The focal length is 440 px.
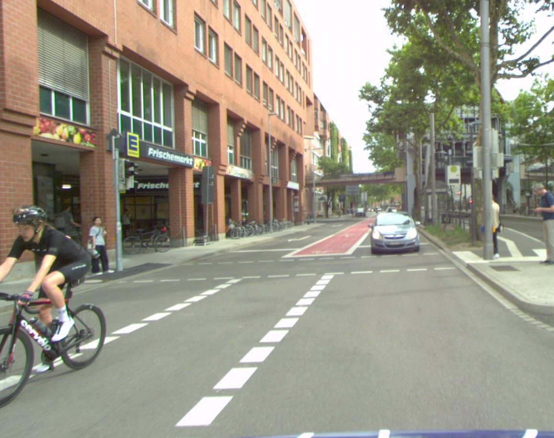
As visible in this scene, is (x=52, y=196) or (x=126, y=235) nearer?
(x=126, y=235)

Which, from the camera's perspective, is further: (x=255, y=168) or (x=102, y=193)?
(x=255, y=168)

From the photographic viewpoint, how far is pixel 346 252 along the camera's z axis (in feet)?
56.7

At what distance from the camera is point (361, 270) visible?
11.8 metres

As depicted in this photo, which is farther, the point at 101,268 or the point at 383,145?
the point at 383,145

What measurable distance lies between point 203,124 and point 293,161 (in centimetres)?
1980

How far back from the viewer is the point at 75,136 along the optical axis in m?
15.2

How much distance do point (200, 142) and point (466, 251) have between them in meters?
15.2

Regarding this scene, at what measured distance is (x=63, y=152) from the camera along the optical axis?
15457 mm

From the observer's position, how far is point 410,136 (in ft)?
143

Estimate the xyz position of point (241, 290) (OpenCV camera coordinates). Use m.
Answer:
(-0.69, 1.63, 10.52)

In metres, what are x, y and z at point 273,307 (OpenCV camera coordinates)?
(0.03, 1.61, 8.20)

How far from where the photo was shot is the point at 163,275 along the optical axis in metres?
14.5

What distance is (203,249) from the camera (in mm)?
21083

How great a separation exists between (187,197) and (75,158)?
5.51 meters

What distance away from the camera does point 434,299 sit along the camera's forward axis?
7.56m

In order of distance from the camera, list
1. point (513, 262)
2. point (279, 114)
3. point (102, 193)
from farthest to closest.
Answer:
point (279, 114)
point (102, 193)
point (513, 262)

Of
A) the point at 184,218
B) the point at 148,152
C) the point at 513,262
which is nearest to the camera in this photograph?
the point at 513,262

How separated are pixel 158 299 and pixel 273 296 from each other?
8.66 feet

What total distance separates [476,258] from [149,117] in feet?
53.5

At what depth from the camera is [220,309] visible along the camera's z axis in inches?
337

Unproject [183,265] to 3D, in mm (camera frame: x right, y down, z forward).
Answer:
(-2956, 1607, 16284)

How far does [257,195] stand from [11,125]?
20.4 m
